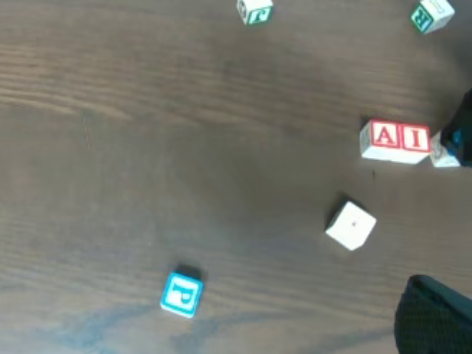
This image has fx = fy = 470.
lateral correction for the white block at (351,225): Right
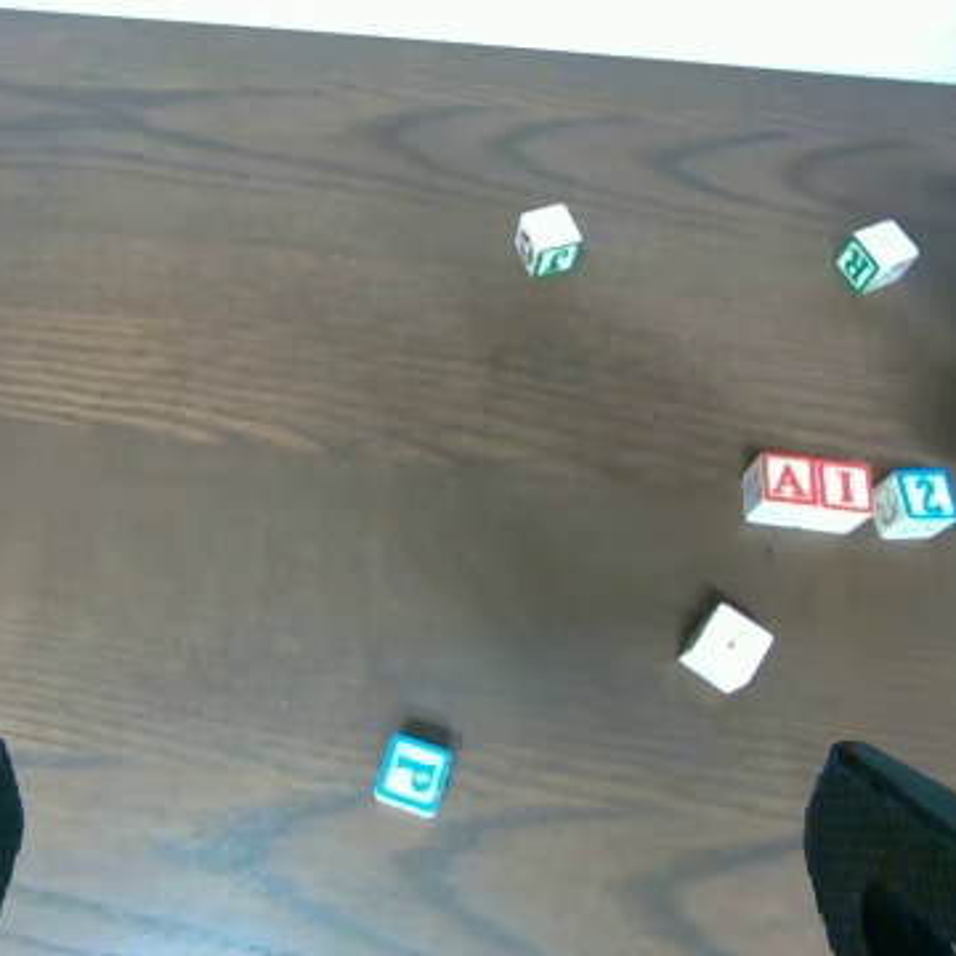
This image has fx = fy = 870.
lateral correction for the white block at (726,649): Right
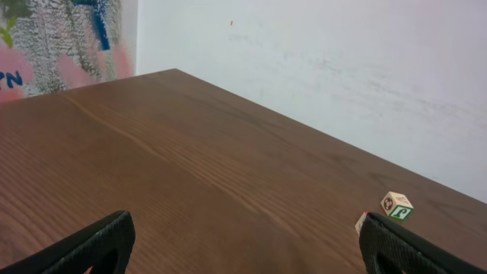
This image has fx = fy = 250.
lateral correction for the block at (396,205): Right
